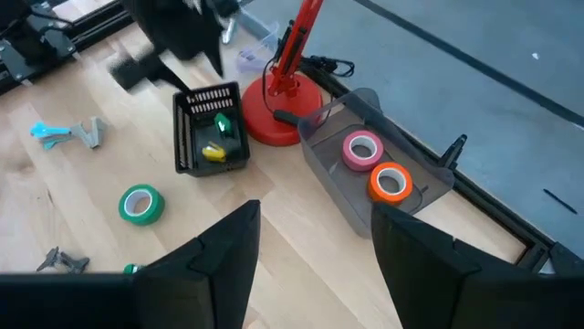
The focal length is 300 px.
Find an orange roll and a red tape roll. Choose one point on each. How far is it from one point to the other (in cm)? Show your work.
Orange roll: pixel (388, 169), depth ≈ 44.8 cm
Red tape roll: pixel (361, 164), depth ≈ 45.6 cm
Gap in the image plane ≈ 3.9 cm
Depth gap = 45.6 − 44.8 = 0.8 cm
Total distance = √(gap in the image plane² + depth gap²) = √(3.9² + 0.8²) = 4.0 cm
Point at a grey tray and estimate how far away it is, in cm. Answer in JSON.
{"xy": [356, 112], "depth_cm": 50.7}
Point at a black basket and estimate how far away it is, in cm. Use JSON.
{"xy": [213, 100], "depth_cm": 52.5}
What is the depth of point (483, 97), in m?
1.572
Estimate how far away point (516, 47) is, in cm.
172.1
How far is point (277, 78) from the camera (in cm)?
46.4
